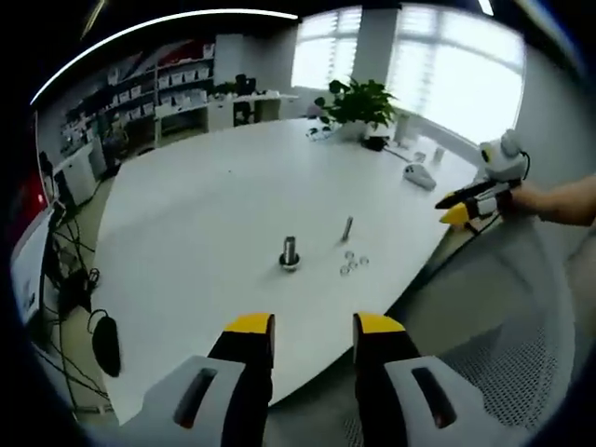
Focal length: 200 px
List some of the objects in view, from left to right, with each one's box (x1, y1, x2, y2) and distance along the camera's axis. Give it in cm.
white cabinet: [208, 102, 234, 131], 241.6 cm
white cabinet: [278, 98, 303, 119], 326.8 cm
green potted plant: [309, 79, 395, 151], 83.2 cm
white computer mouse: [403, 164, 436, 191], 66.4 cm

